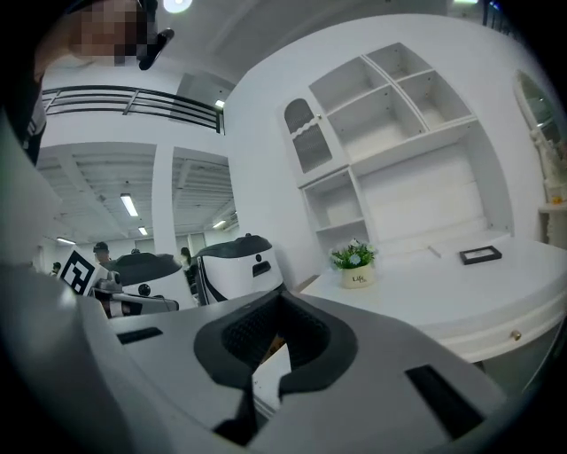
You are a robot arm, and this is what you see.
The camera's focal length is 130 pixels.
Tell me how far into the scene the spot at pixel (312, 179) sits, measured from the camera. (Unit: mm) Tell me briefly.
About 675 millimeters.

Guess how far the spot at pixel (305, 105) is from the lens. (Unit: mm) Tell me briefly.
Approximately 644 millimeters.

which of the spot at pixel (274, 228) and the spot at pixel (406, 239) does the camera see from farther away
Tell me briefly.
The spot at pixel (274, 228).

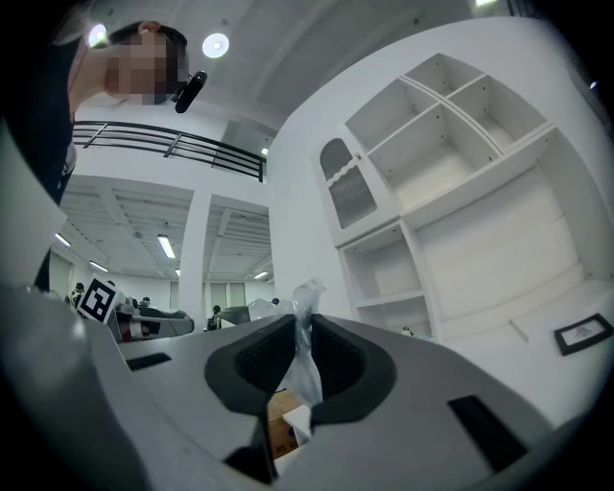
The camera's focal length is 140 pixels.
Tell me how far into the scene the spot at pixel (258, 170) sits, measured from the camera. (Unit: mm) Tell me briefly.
About 2429 millimeters.

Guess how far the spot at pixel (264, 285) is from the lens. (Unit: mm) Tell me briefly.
Approximately 6700 millimeters.

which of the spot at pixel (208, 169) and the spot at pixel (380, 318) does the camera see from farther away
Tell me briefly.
The spot at pixel (208, 169).

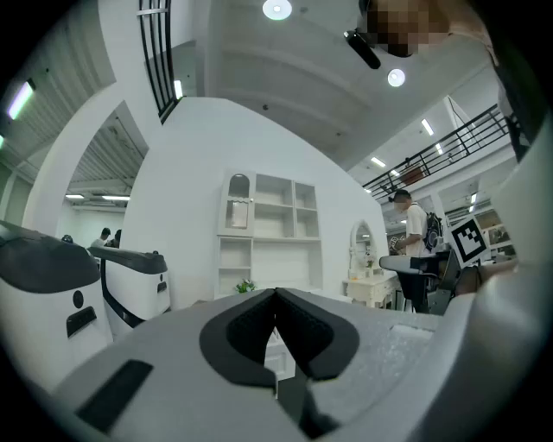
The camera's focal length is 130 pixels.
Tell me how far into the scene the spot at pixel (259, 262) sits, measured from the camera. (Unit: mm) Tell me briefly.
About 1279 millimeters.

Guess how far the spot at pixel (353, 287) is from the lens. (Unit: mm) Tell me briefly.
Approximately 1385 millimeters.

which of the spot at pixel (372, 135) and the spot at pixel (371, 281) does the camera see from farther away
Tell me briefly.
The spot at pixel (372, 135).

